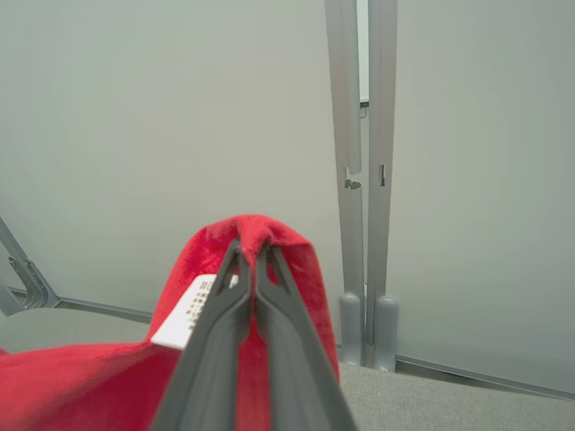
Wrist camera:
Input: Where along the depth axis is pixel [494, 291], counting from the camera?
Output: Looks like 22.0 inches.
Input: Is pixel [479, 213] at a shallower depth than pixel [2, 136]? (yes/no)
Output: yes
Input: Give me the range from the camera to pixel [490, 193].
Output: It's roughly 19.0 inches from the lens.
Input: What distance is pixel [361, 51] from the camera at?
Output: About 17.1 inches from the camera.
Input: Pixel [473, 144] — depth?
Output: Somewhere near 18.0 inches.
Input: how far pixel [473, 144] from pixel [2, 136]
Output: Roughly 36.1 inches.
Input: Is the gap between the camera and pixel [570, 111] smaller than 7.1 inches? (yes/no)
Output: no
